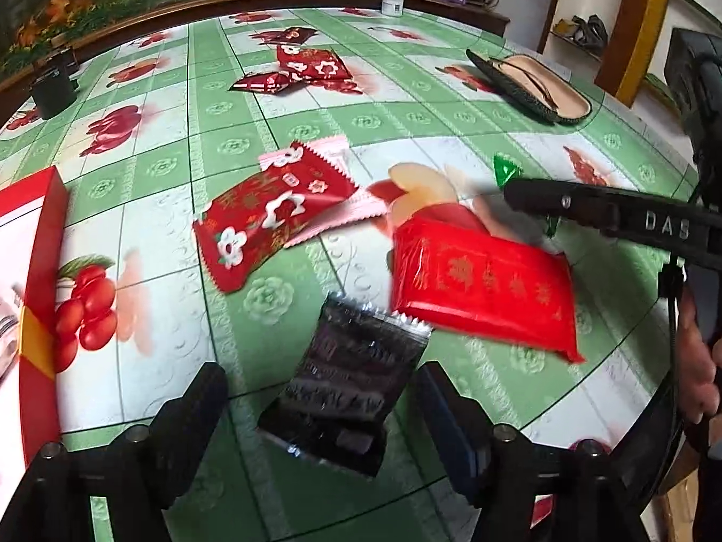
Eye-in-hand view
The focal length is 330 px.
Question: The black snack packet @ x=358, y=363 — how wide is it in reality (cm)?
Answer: 3.5 cm.

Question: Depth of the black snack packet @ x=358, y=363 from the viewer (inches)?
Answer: 4.2 in.

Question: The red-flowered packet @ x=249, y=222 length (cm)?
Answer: 7.6 cm.

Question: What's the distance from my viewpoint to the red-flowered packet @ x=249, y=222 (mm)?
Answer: 140 mm.

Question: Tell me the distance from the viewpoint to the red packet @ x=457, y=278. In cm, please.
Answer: 13.4 cm.

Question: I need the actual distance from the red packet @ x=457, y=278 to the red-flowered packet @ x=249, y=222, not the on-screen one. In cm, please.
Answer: 9.3 cm.

